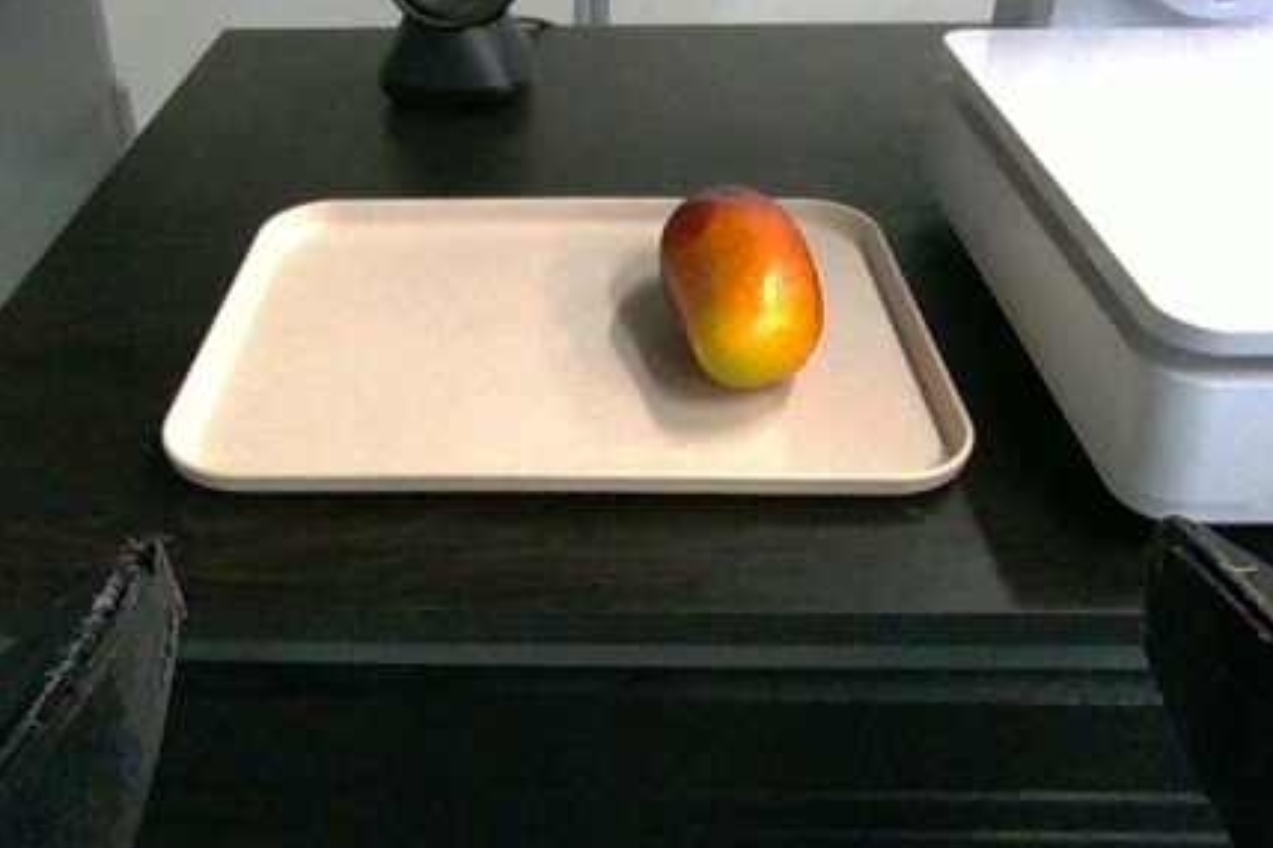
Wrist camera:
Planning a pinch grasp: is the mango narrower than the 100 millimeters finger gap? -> yes
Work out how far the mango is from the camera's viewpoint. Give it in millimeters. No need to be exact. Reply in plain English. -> The camera is separated from the mango by 462 millimeters.
